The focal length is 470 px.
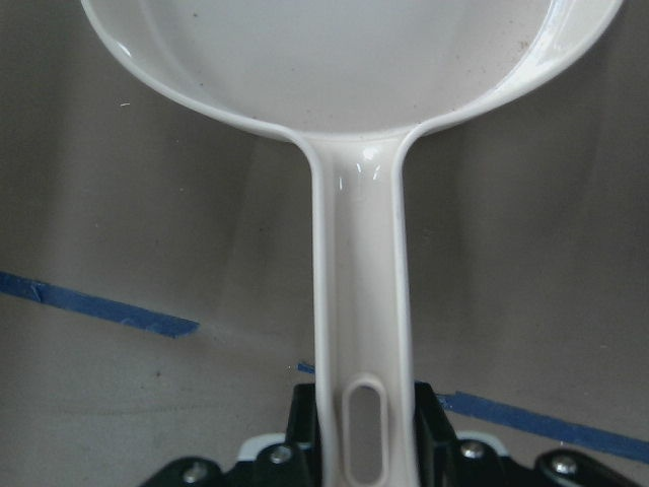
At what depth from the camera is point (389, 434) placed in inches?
4.86

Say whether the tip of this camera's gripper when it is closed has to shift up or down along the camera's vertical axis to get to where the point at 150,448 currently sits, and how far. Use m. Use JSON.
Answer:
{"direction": "down", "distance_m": 0.043}

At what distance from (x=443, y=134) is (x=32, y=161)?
201 mm

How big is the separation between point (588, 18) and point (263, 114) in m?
0.153

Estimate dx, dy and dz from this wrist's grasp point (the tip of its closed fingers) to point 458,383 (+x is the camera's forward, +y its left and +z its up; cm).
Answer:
(6.4, -5.1, -0.9)

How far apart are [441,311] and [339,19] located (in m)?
0.147

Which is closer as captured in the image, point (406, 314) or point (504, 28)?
point (406, 314)

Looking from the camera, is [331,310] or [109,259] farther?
[109,259]

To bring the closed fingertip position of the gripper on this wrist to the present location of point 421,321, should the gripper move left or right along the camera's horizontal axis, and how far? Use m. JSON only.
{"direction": "right", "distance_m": 0.033}

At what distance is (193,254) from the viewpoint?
0.229m

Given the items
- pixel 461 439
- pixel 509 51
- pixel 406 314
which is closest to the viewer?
pixel 461 439

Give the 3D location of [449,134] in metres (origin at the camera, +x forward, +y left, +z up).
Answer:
(0.223, -0.058, 0.052)

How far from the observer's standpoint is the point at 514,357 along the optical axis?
8.77 inches

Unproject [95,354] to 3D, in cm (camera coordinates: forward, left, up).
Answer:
(23.1, 11.3, -5.4)

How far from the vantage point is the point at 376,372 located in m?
0.147

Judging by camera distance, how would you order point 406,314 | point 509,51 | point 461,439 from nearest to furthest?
1. point 461,439
2. point 406,314
3. point 509,51

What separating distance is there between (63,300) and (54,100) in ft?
0.323

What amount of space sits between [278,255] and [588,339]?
152 mm

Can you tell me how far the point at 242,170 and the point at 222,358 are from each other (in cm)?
9.1

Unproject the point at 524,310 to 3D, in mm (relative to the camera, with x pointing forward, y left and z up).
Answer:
(223, -93, -32)

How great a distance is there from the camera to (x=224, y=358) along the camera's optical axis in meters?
0.228

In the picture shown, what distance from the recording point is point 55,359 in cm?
23.2

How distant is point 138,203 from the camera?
0.230m

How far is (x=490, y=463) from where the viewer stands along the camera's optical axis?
106 mm

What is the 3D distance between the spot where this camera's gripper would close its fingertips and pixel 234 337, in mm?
89

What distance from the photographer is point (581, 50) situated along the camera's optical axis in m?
0.207
